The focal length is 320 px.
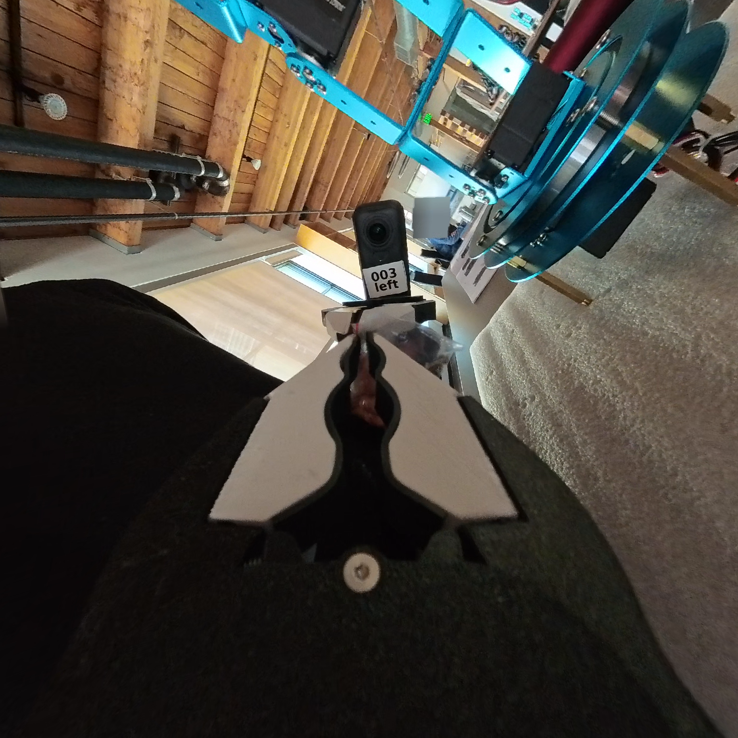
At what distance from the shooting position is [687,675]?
0.259ft

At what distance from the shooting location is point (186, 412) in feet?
0.854

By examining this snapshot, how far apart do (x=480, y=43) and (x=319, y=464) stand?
0.692 ft

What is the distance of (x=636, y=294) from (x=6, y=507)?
35.6cm

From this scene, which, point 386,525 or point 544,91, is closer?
point 544,91

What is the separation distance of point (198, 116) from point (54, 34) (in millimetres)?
1315

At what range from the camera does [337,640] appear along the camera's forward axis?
0.145 feet

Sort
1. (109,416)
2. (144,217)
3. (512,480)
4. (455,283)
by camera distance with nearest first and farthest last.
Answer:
1. (512,480)
2. (109,416)
3. (455,283)
4. (144,217)

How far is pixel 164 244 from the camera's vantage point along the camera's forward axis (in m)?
2.991

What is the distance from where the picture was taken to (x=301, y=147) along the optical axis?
4.650 metres

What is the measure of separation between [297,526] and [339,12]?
0.204 meters

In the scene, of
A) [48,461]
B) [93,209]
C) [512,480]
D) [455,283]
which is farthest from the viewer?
[93,209]

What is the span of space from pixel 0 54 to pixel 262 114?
270.3 cm

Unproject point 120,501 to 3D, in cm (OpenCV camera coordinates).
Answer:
(-16.1, 8.7, 20.5)

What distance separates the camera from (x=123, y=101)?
2092 mm

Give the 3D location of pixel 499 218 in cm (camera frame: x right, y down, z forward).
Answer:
(7.1, -8.1, 17.5)

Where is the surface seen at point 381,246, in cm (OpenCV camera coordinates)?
(1.2, -10.8, 28.6)

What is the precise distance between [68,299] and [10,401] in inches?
4.68

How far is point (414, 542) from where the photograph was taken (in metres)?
0.073

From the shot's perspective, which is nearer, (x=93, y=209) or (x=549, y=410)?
(x=549, y=410)

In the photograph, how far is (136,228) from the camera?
255.0cm

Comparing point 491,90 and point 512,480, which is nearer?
point 512,480

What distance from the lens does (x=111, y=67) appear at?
2.016m
